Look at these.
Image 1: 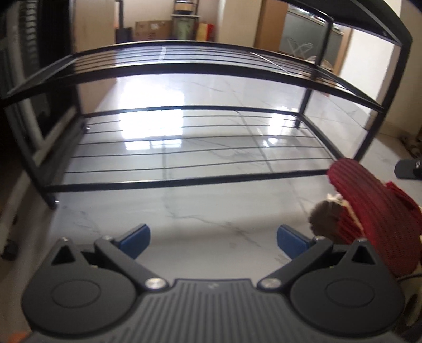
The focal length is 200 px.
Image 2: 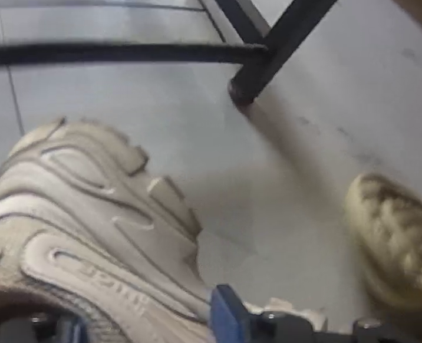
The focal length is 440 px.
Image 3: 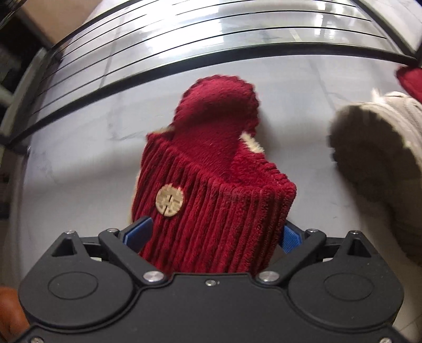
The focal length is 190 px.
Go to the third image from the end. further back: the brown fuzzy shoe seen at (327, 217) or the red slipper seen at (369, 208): brown fuzzy shoe
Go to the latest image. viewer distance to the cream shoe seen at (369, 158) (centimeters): 13.5
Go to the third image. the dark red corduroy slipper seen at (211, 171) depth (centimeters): 14.3
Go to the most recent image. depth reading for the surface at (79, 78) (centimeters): 29.8
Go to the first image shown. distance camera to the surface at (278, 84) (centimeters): 107.6
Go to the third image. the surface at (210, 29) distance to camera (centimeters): 26.0
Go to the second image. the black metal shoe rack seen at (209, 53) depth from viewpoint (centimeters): 28.9
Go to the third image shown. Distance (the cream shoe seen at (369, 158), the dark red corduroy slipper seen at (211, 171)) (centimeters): 14.3
